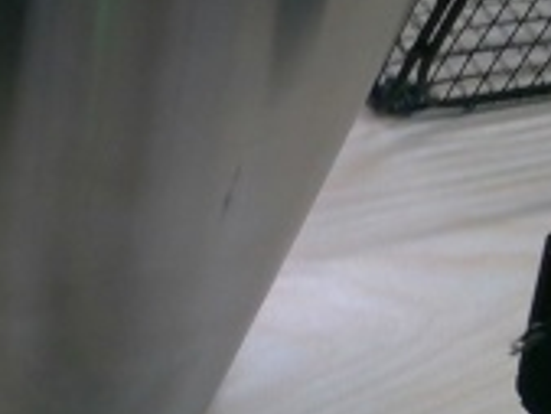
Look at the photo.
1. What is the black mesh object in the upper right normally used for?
Its mesh construction suggests that it is used for holding or organising small items.
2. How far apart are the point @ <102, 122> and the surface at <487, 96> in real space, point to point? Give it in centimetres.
24.0
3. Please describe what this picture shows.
A large, blurry grey surface fills the left side of the view, with a pale surface, part of a black mesh object and a dark object at the right edge also visible.
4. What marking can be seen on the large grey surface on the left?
A small, thin, dark streak is visible on it.
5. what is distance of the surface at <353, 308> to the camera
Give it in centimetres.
22.9
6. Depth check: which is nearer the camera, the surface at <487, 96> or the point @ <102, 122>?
point @ <102, 122>
